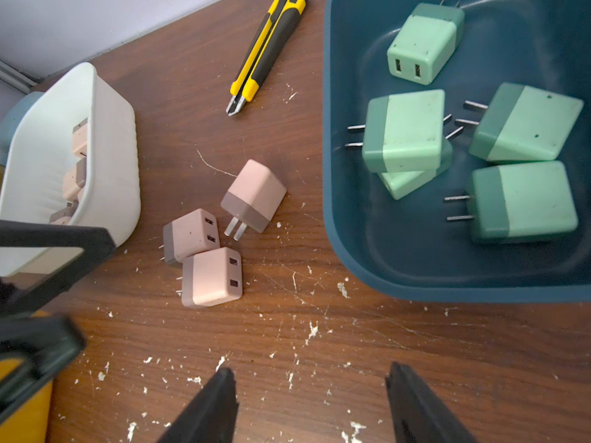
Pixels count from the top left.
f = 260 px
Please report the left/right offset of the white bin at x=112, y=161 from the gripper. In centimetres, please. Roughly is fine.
Left: 22cm

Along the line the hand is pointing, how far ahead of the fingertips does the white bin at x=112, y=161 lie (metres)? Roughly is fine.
0.24m

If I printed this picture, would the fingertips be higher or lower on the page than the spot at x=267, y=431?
Higher

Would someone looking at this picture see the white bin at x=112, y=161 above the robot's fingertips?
Yes

